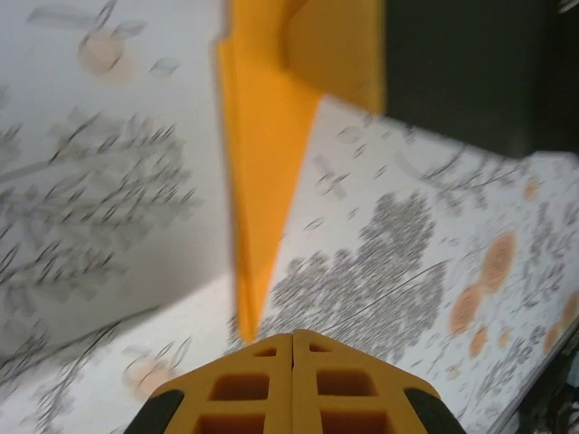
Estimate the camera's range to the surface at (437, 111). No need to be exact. The surface at (437, 111) lies at roughly 0.08 m from the camera.
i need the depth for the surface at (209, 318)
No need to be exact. The distance between the camera and the surface at (209, 318) comes out to 0.11 m.
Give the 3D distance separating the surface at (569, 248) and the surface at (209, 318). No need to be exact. The surface at (569, 248) and the surface at (209, 318) sit about 0.32 m from each other.
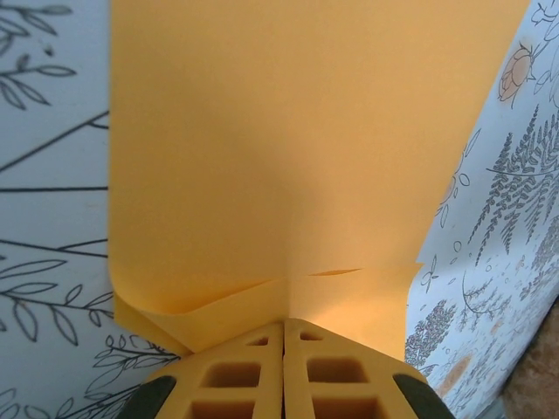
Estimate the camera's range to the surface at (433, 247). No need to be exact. The surface at (433, 247) lies at roughly 0.13 m from the camera.
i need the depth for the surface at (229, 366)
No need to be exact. The distance between the camera and the surface at (229, 366) comes out to 0.07 m.
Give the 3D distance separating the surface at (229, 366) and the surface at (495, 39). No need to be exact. The surface at (229, 366) and the surface at (495, 39) sit about 0.11 m from each other.
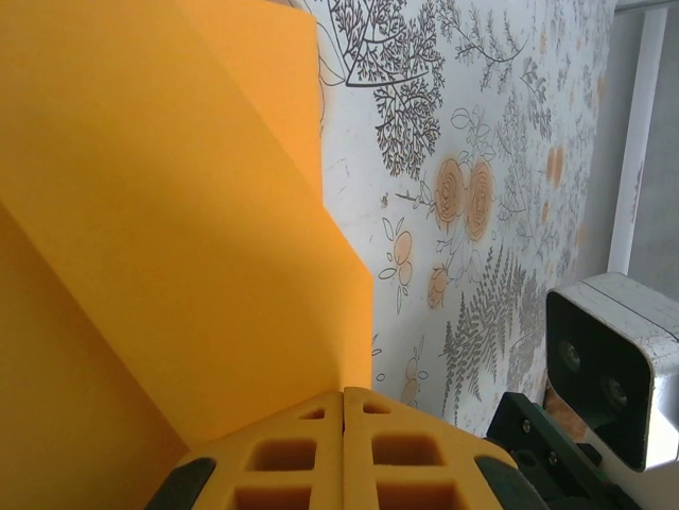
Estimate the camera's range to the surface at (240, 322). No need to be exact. The surface at (240, 322) lies at roughly 0.08 m from the camera.
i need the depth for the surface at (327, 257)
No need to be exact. The distance between the camera and the surface at (327, 257) comes out to 0.09 m.
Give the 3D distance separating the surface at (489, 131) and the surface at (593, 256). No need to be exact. The surface at (489, 131) and the surface at (593, 256) sit about 0.54 m from each other.
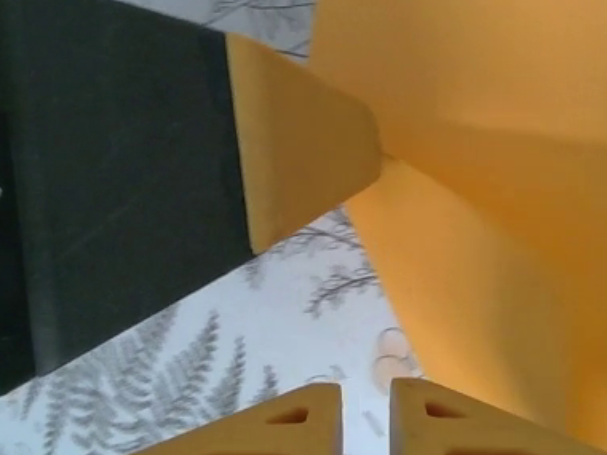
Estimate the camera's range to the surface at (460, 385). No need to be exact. The surface at (460, 385) lies at roughly 0.14 m from the camera.
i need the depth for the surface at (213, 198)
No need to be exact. The distance between the camera and the surface at (213, 198) comes out to 0.10 m.
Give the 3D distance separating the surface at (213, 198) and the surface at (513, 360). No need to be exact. The surface at (213, 198) and the surface at (513, 360) sit about 0.07 m from each other.
